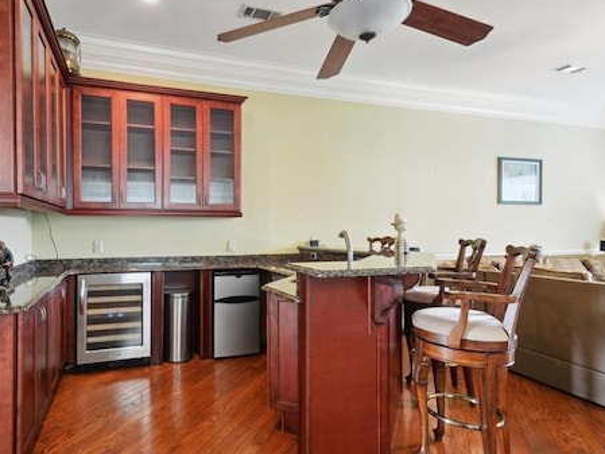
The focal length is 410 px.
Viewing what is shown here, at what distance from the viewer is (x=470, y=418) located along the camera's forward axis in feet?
9.52

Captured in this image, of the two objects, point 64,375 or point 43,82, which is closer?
point 43,82

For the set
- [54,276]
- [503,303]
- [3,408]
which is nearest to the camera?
[3,408]

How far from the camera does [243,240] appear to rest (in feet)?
14.7

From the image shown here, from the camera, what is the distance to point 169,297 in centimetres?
377

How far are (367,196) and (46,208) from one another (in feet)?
11.7

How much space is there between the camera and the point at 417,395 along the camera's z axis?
235 centimetres

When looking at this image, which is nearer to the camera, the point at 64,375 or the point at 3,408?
the point at 3,408

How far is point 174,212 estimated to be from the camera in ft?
12.6

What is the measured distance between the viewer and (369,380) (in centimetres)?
224

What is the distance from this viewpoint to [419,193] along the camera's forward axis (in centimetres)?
555

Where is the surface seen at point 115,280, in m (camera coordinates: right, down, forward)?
(-1.64, 0.47, 3.48)

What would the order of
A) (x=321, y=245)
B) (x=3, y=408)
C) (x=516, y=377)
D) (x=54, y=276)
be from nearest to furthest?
(x=3, y=408) → (x=54, y=276) → (x=516, y=377) → (x=321, y=245)

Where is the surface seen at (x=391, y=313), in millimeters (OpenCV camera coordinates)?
(467, 463, 2323)

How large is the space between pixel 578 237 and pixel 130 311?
647 cm

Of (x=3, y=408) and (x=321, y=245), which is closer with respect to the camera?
(x=3, y=408)

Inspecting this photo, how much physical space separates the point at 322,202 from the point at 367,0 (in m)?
3.01

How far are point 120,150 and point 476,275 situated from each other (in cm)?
330

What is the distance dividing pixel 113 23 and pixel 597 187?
7129 millimetres

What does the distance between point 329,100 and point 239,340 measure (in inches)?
115

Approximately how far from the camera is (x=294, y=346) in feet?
7.83

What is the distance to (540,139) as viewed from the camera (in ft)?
21.1

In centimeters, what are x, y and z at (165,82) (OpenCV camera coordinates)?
(-144, -150, 413)
